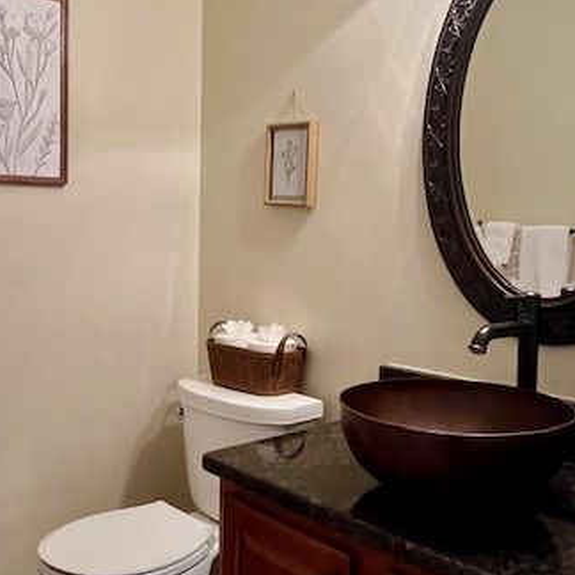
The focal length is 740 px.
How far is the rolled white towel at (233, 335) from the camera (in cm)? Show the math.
Opposite edges: (213, 331), (253, 331)
Physical size ≈ 11.8 cm
Size in the image = 253 − 213 = 40 px
Depth = focal length × physical size / size in the image = 740 × 11.8 / 40 = 218.3 cm
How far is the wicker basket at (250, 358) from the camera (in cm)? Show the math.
Opposite edges: (206, 356), (308, 356)
Physical size ≈ 28.4 cm
Size in the image = 308 − 206 = 102 px
Depth = focal length × physical size / size in the image = 740 × 28.4 / 102 = 206.0 cm
